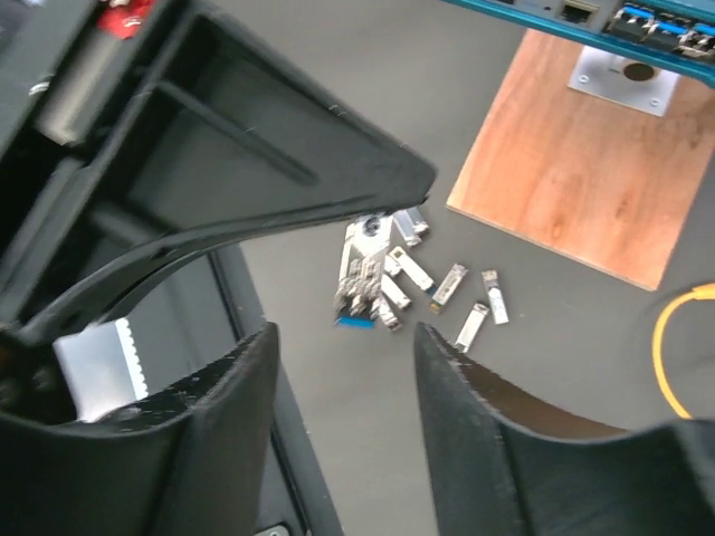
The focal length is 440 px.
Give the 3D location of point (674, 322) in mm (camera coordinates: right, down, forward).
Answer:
(311, 50, 426)

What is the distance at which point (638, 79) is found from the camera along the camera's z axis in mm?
417

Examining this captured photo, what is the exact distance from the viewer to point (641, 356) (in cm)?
42.6

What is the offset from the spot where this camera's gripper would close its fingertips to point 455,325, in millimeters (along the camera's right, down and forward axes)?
(105, 36, 307)

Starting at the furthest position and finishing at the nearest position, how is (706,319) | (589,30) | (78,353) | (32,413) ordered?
(78,353), (706,319), (589,30), (32,413)

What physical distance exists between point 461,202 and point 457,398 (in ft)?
1.294

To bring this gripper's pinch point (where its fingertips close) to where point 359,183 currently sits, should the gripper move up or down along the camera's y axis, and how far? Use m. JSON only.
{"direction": "up", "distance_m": 0.046}

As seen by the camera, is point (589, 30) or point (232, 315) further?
point (232, 315)

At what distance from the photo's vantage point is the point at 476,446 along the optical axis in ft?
0.266

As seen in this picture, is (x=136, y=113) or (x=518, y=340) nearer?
(x=136, y=113)

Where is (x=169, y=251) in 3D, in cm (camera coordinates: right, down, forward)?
(-5.3, -0.6, 12.4)

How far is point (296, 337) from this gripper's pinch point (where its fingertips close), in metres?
0.339

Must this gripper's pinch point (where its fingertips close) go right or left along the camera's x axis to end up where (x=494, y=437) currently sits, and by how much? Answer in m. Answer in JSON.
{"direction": "right", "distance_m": 0.026}

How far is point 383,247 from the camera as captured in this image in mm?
136

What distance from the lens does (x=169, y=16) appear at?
109 mm

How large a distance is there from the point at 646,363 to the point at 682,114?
0.849ft

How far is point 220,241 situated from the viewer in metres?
0.137

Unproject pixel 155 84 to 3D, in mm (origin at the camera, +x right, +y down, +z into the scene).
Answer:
(-51, -48, 110)

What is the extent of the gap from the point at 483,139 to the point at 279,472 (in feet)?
1.369

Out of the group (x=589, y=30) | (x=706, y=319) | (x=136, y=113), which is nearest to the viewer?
(x=136, y=113)

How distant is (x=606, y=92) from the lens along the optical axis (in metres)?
0.458

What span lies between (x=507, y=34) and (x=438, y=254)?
0.269 metres

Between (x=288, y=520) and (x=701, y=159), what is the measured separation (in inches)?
22.03

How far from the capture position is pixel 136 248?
115 millimetres

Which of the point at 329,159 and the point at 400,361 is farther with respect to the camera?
the point at 400,361

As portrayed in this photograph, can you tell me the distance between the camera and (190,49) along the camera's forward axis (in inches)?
4.50

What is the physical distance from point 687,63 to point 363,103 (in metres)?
0.357
